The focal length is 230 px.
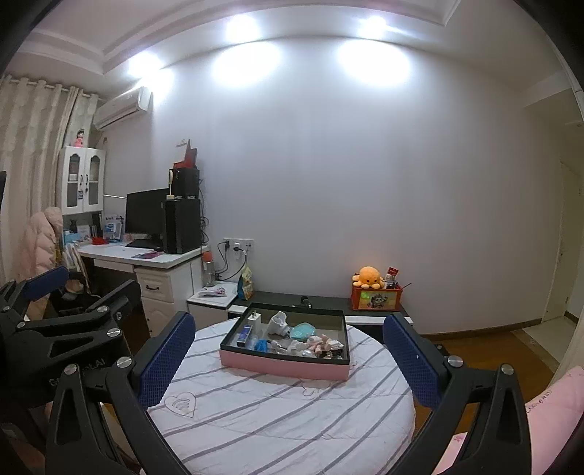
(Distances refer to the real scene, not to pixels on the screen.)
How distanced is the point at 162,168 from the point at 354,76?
1.768m

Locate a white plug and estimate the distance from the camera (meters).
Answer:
[255,319], 0.578 meters

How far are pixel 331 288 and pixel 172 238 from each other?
1181 mm

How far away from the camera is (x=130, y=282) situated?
0.414 ft

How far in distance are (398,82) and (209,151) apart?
5.289 feet

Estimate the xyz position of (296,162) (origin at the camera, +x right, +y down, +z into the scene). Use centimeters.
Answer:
(6.3, -61.3, 149.2)

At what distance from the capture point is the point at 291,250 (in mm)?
1612

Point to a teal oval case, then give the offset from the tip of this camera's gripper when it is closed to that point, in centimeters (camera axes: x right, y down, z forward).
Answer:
(303, 331), offset (4.0, 17.1, 42.4)

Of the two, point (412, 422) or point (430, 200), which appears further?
point (430, 200)

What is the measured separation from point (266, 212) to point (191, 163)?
66.5cm

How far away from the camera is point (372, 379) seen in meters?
0.402

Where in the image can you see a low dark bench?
(328, 303)

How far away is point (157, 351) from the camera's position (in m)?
0.077

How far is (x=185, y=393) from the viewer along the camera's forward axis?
344 millimetres

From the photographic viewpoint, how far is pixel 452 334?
1.509 meters

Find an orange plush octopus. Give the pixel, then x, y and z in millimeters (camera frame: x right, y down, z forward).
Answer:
[368, 277], at (520, 169, 1365)

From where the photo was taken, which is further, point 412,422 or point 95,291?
point 95,291

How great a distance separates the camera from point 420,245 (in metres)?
1.455

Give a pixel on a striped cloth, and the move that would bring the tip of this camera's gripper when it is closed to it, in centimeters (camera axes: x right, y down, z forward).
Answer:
(277, 409), offset (-1.9, 25.2, 20.5)

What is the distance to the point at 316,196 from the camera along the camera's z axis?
1.515 m

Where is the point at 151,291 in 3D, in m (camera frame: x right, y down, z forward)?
(-0.873, 0.265, 1.246)
